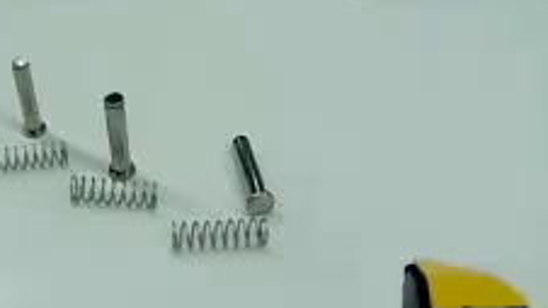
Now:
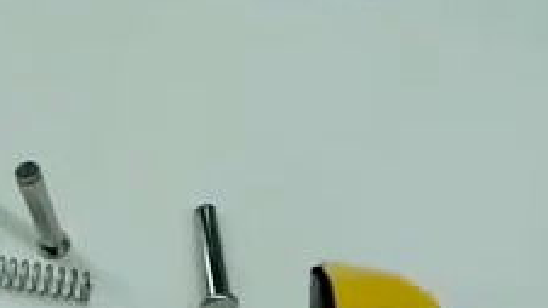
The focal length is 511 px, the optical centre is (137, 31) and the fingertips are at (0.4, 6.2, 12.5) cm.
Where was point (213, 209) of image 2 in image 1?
[246, 139]
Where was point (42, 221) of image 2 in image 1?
[117, 148]
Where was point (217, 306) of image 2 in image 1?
[259, 203]
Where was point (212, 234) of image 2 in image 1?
[247, 156]
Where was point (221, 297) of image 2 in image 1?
[262, 195]
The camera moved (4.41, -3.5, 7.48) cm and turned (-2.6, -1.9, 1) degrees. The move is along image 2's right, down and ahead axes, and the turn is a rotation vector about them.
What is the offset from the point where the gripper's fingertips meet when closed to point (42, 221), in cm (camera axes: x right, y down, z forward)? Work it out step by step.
In image 1: (117, 148)
Lens distortion: too large to triangulate
Depth by eye ≈ 22.1 cm
Right of the camera ≈ -4.4 cm
Down from the camera ≈ 8.7 cm
Offset = (right, down, depth) - fingertips = (-4.4, 8.7, 22.1) - (0.4, 6.2, 12.5) = (-4.8, 2.5, 9.6) cm
Is that point where the fingertips would close? no
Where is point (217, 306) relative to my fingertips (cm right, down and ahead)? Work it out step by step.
In image 1: (259, 203)
Lens distortion: too large to triangulate
Depth by eye ≈ 19.4 cm
Right of the camera ≈ 3.4 cm
Down from the camera ≈ 11.7 cm
Offset = (right, down, depth) - fingertips = (3.4, 11.7, 19.4) - (0.4, 6.2, 12.5) = (3.0, 5.5, 6.9) cm
Is that point where the fingertips would close? no
